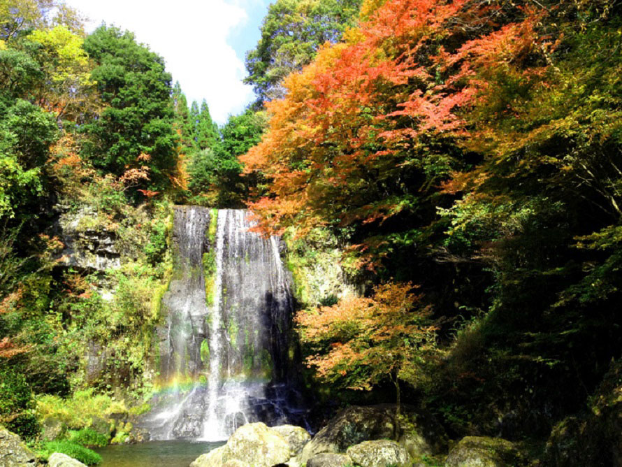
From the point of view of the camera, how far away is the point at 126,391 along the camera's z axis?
11586 mm

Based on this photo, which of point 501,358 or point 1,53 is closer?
point 501,358

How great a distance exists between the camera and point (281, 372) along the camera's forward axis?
12461 mm

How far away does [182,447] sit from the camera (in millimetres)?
9070

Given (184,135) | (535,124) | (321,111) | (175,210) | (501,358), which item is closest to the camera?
(535,124)

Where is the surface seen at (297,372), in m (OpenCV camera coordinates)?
(-0.45, 4.61, 12.38)

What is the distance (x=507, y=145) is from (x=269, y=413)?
9.36m

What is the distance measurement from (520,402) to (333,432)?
10.8 feet

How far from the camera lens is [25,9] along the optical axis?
16.2m

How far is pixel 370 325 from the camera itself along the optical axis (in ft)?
22.7

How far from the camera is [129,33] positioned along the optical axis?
19.3 m

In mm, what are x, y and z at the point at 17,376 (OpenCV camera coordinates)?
(-6561, 3191, 8352)

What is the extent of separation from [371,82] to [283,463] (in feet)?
26.4

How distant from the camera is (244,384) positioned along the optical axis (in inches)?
468

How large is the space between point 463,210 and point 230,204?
683 inches

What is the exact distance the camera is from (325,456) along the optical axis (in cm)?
613

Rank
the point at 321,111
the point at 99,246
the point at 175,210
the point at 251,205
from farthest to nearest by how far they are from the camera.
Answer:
the point at 175,210 > the point at 99,246 > the point at 251,205 > the point at 321,111

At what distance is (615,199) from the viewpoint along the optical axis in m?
4.85

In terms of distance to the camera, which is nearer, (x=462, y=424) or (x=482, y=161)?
(x=462, y=424)

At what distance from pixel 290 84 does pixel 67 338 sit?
10.5 metres

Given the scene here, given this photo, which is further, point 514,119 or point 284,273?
point 284,273

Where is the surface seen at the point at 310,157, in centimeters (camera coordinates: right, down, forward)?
(-1, -198, 978)

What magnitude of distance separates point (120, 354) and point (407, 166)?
1060cm
